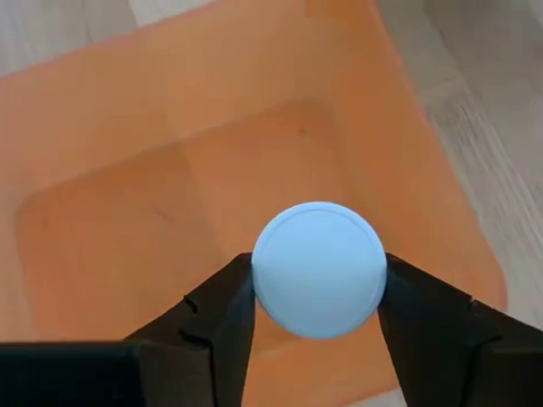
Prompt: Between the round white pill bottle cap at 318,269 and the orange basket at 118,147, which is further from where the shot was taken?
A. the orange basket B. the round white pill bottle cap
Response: A. the orange basket

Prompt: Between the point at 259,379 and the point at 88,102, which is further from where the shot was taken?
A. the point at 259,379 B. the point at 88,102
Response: B. the point at 88,102

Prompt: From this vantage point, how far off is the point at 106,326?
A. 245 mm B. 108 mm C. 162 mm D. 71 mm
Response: C. 162 mm

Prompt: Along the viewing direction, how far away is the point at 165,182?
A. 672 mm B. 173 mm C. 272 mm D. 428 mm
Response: B. 173 mm

